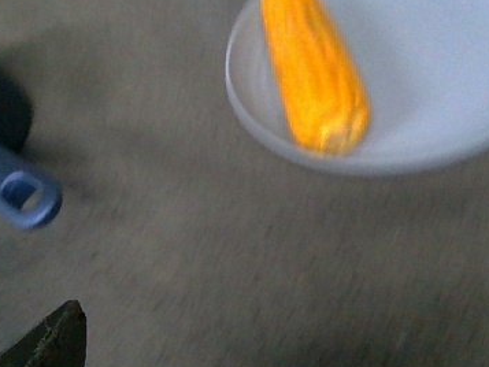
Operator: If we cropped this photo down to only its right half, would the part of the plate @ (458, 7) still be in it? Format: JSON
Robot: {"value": "yes"}
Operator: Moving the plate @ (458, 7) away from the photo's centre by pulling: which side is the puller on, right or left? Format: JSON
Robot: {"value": "right"}
